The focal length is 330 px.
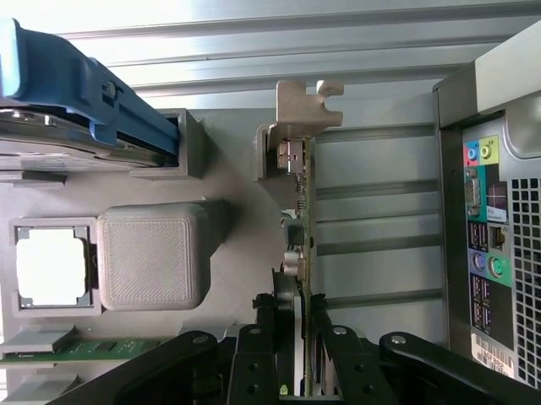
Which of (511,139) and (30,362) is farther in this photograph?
(30,362)

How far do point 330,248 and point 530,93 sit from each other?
0.14 m

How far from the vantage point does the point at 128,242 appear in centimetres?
8.8

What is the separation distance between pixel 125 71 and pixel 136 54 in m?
0.01

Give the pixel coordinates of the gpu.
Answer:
[302, 211]

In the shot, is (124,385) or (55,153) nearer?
(124,385)

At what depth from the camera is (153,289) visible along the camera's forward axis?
8.9 cm

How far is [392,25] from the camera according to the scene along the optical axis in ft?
0.75

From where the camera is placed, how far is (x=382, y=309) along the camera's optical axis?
23.9 centimetres

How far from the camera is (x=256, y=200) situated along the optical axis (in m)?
0.23

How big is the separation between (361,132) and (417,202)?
0.209 feet

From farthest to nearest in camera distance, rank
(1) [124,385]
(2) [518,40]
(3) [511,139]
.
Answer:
(3) [511,139] → (2) [518,40] → (1) [124,385]

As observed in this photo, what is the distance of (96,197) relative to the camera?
0.744 feet

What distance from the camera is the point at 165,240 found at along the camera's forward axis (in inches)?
3.47

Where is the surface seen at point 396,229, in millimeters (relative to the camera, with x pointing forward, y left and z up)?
(236, -90, -17)

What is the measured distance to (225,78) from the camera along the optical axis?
0.757ft

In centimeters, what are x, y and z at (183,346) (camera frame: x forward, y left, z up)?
(9.5, 2.5, -4.0)

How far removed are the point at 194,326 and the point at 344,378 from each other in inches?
6.93
